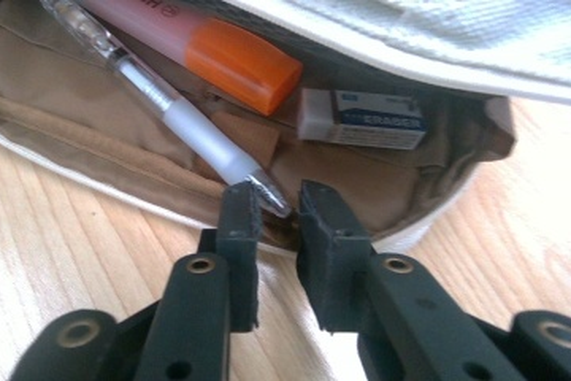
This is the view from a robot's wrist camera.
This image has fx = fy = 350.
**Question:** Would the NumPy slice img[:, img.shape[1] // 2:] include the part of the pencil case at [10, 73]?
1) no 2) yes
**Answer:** 1

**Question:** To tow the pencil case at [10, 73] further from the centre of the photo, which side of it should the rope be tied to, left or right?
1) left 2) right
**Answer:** 1

